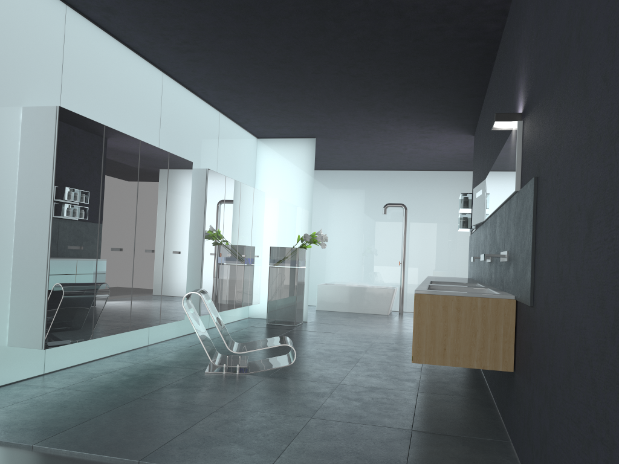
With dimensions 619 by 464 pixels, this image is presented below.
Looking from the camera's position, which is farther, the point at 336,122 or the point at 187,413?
the point at 336,122

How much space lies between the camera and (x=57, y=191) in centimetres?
490

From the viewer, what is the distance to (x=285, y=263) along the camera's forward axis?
10225 millimetres

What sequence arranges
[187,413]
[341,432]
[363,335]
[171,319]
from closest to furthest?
[341,432] < [187,413] < [171,319] < [363,335]

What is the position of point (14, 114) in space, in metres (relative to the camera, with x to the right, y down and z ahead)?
(-2.69, -1.18, 4.88)

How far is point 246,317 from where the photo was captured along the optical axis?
36.4 ft

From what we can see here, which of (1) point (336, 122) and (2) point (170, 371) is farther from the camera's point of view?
(1) point (336, 122)

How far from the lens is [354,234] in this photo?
14.6m

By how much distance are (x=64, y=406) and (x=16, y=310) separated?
45.4 inches

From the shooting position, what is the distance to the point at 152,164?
21.3 feet

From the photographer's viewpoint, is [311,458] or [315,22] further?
[315,22]

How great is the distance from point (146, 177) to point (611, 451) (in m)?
5.65

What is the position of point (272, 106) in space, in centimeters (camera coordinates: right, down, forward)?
(-61, -228, 890)

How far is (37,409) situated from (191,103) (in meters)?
5.35

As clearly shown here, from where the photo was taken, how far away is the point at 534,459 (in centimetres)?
307

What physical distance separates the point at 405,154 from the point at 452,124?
2.89 meters

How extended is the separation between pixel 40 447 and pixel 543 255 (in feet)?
10.9

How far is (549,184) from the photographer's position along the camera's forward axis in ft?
9.68

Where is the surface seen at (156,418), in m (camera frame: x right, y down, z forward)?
(-1.18, 1.35, 4.12)

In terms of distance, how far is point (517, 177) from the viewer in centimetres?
401

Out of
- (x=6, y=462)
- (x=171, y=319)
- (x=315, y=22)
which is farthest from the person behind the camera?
(x=171, y=319)

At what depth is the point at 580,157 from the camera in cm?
231

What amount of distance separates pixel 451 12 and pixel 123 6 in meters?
3.32
